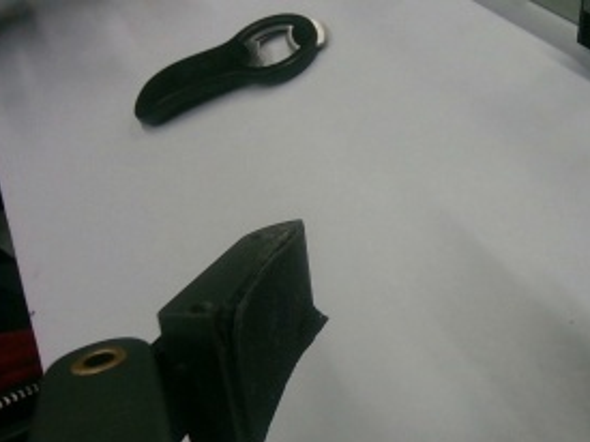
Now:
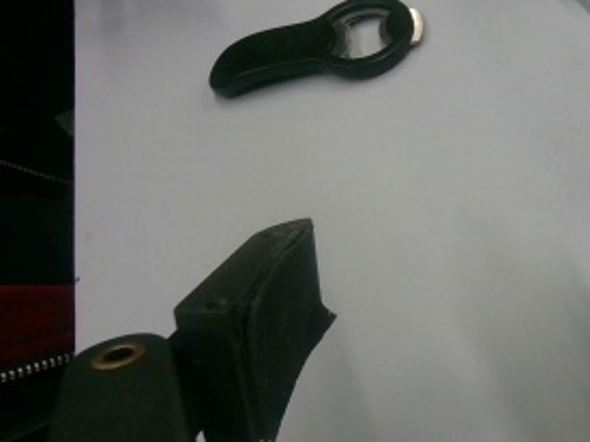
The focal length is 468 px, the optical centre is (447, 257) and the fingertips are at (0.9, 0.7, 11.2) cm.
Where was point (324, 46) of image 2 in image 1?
[240, 61]
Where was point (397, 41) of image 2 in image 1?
[304, 46]
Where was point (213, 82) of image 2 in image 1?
[138, 112]
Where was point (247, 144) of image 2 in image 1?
[184, 158]
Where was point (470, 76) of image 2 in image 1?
[375, 60]
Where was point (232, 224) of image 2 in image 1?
[189, 241]
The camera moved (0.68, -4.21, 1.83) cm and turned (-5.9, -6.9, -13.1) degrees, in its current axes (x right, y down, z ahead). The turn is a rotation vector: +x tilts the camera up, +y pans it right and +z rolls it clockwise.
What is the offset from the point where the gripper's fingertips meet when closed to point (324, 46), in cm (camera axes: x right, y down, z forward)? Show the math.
Match in image 1: (240, 61)
Lens distortion: small
Corrected for the turn = (240, 61) rotated by (5.9, 6.9, 13.1) degrees = (350, -26)
Parallax in y = -26 - 46 = -72 px
Pixels from centre = -26 - 257 = -283 px
Depth = (focal length * move down - pixels from centre * move ahead) / parallax = (468 * (-4.21) - (-283) * 1.83) / (-72) = (-1970.28 - (-517.89)) / (-72) = -1452.39 / (-72) = 20.2 cm
Right of the camera = (x - centre x) * depth / focal length = (324 - 447) * 20.2 / 468 = -5.3 cm
Down from the camera = (y - centre y) * depth / focal length = (46 - 257) * 20.2 / 468 = -9.1 cm
Offset = (right, down, depth) - fingertips = (-5.3, -9.1, 20.2) - (0.9, 0.7, 11.2) = (-6.2, -9.8, 9.0) cm
Between the fingers? no
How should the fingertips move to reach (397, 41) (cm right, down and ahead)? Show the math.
Match in image 1: (304, 46)
Lens distortion: small
Corrected for the turn = (304, 46) rotated by (5.9, 6.9, 13.1) degrees = (415, -31)
Parallax in y = -31 - 41 = -72 px
Pixels from centre = -31 - 257 = -288 px
Depth = (focal length * move down - pixels from centre * move ahead) / parallax = (468 * (-4.21) - (-288) * 1.83) / (-72) = (-1970.28 - (-527.04)) / (-72) = -1443.24 / (-72) = 20.0 cm
Right of the camera = (x - centre x) * depth / focal length = (397 - 447) * 20.0 / 468 = -2.1 cm
Down from the camera = (y - centre y) * depth / focal length = (41 - 257) * 20.0 / 468 = -9.2 cm
Offset = (right, down, depth) - fingertips = (-2.1, -9.2, 20.0) - (0.9, 0.7, 11.2) = (-3.0, -9.9, 8.8) cm
Between the fingers? no
